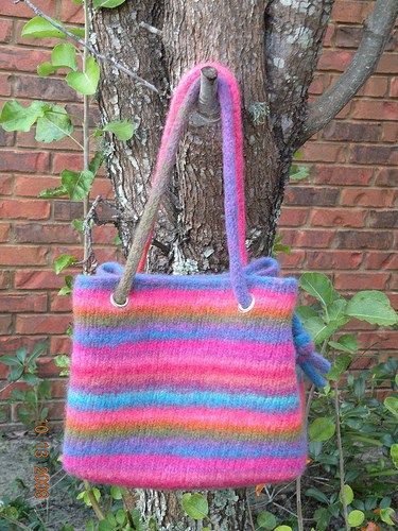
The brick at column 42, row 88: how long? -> approximately 18 cm
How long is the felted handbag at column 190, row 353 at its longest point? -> approximately 63 cm
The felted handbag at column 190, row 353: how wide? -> approximately 38 cm
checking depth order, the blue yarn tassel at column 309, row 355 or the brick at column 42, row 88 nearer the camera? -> the blue yarn tassel
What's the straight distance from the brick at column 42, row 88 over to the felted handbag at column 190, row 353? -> approximately 160 cm
